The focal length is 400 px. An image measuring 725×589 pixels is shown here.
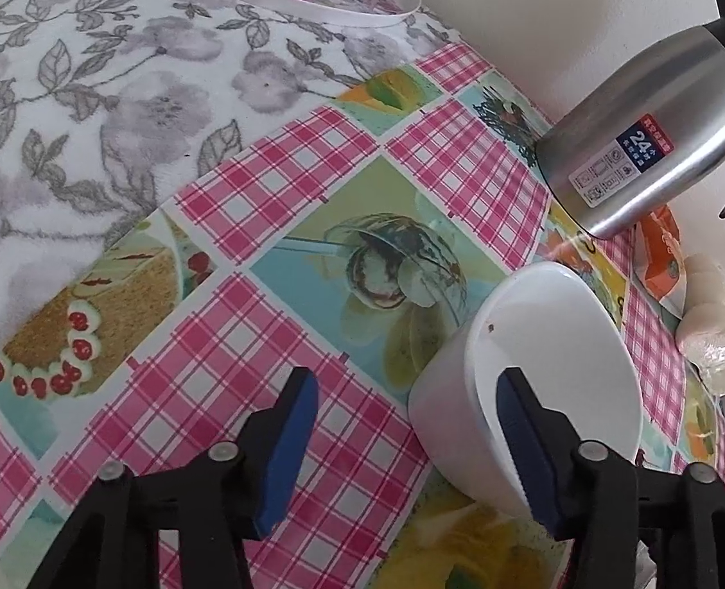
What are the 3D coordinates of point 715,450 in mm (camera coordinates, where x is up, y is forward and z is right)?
(-194, 293, 404)

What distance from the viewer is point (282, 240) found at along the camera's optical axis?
18.2cm

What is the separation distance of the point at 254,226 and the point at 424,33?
1.009 ft

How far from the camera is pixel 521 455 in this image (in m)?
0.091

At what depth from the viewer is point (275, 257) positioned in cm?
17.7

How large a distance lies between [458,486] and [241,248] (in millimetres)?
145

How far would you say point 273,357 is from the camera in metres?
0.159

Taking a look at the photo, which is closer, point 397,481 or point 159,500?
point 159,500

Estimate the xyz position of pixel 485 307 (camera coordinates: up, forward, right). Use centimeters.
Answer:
(-0.5, 13.4, 4.3)

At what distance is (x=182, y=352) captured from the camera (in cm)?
14.4

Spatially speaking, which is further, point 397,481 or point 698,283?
point 698,283

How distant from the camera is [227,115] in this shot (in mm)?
197

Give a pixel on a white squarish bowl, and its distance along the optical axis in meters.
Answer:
(553, 348), 0.189 meters

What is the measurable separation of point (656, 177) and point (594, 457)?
0.288 meters

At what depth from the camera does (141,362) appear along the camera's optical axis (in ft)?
0.441

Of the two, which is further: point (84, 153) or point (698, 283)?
point (698, 283)

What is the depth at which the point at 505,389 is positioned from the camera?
4.20 inches

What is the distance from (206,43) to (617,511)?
0.303m
